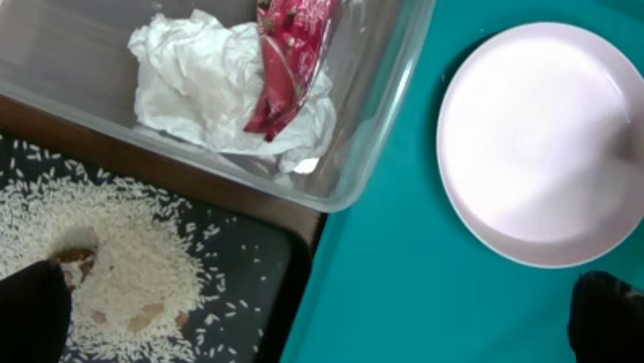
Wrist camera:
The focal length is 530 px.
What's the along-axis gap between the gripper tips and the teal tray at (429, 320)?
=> I'd say 8.4 inches.
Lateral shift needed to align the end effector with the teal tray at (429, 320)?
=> Best guess: 3.2 inches right.
